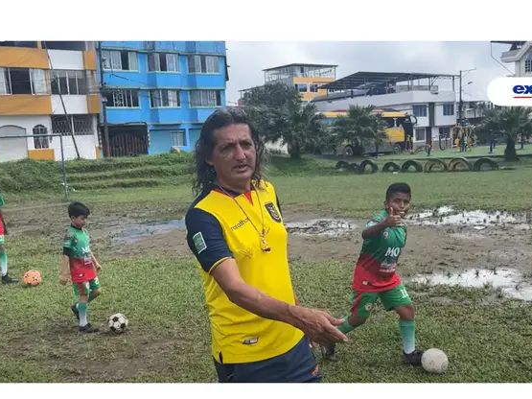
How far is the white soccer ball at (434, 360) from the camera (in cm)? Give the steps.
Endpoints: (420, 361), (448, 361)
Physical span ≈ 17.5 cm
Span in the image = 448 − 420 = 28 px
Focal length ≈ 540 px
Depth = focal length × physical span / span in the image = 540 × 17.5 / 28 = 337.5 cm
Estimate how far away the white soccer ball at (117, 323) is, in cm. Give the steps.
Endpoints: (107, 323), (128, 323)
Physical span ≈ 16.5 cm
Span in the image = 128 − 107 = 21 px
Depth = focal length × physical span / span in the image = 540 × 16.5 / 21 = 424.3 cm
